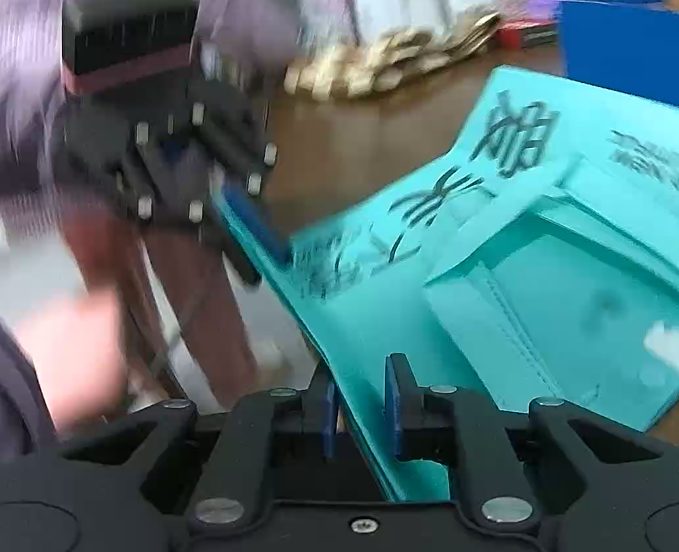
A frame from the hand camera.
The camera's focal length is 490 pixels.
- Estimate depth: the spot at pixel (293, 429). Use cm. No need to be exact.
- 9 centimetres
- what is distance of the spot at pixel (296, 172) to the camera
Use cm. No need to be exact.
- 46 centimetres
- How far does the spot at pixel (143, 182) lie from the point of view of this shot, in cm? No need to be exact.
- 25 centimetres
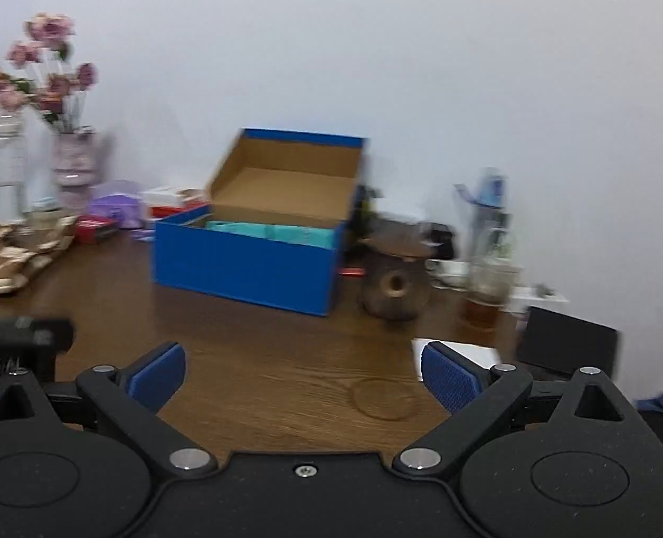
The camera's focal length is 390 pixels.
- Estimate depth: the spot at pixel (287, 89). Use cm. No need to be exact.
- 82 centimetres
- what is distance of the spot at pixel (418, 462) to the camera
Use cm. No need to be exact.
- 6 centimetres
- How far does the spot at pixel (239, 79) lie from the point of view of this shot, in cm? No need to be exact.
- 83 centimetres
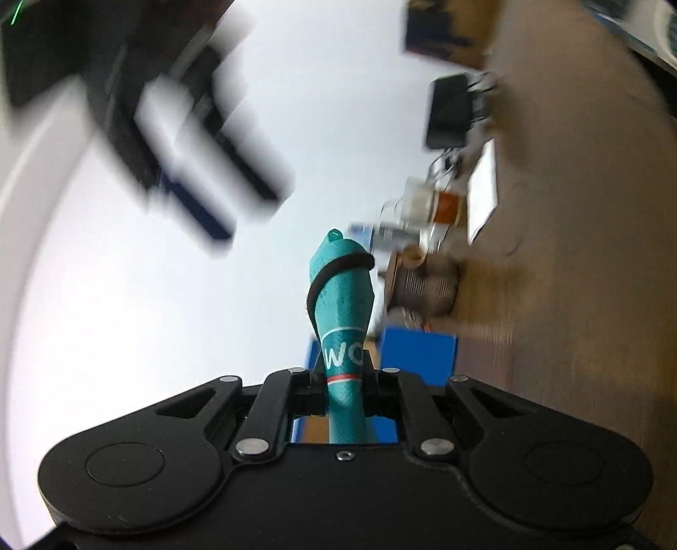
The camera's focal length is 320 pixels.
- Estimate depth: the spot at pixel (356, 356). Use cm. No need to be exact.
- 11 centimetres
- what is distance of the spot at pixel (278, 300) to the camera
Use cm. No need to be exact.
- 94 centimetres
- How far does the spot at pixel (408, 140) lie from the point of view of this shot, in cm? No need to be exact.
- 105 centimetres
